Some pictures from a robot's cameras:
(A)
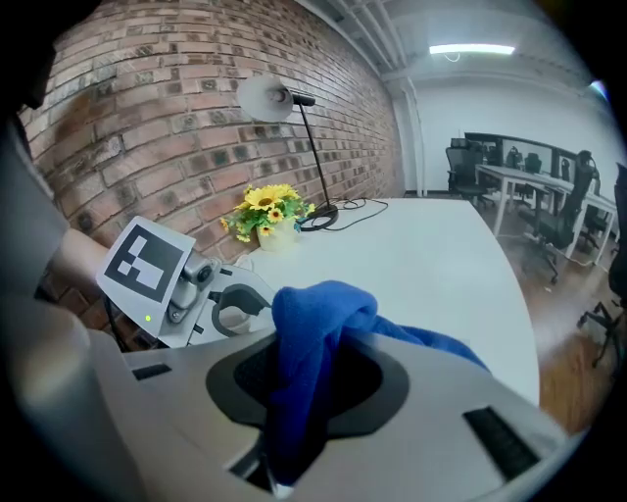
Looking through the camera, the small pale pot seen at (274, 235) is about 0.38 m away.
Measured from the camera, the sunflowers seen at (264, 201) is 0.35 m away.
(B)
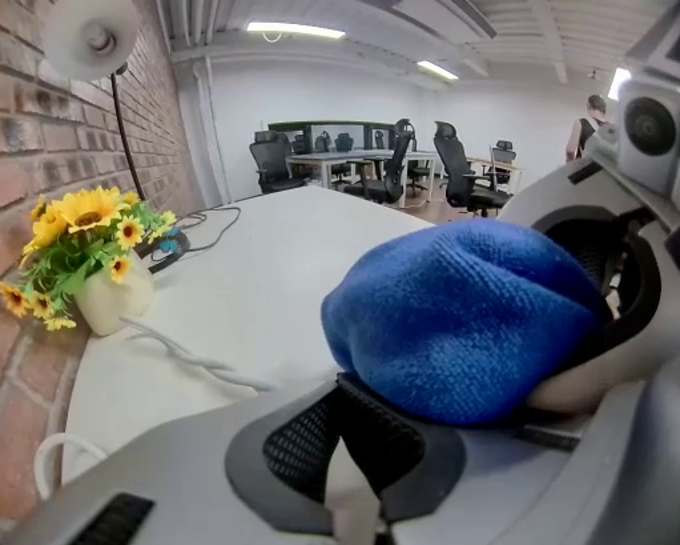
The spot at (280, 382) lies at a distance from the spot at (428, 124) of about 5.85 m.
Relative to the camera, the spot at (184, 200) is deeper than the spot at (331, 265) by 0.97 m.
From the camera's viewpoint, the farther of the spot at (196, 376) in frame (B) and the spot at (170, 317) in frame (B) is the spot at (170, 317) in frame (B).
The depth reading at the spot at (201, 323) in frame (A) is 0.11 m.
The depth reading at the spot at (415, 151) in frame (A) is 2.30 m.
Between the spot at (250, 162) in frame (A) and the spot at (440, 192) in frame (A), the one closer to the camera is the spot at (250, 162) in frame (A).
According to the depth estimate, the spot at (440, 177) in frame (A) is 2.30 m from the camera.
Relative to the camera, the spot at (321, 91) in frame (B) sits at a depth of 3.01 m.
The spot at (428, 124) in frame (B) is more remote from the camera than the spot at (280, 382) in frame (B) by 3.95 m.
